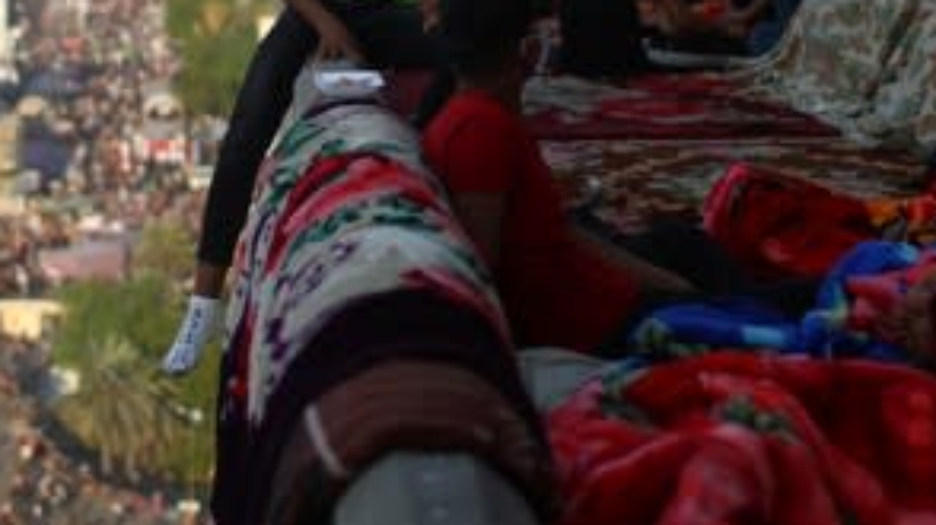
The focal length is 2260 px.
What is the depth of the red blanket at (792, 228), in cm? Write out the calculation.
Edge pixels: (711, 186), (878, 236)
Real span ≈ 38.9 cm
Span in pixels = √((878 - 711)² + (236 - 186)²) = 174 px
Depth = focal length · real span / span in pixels = 2260 · 38.9 / 174 = 505.3 cm
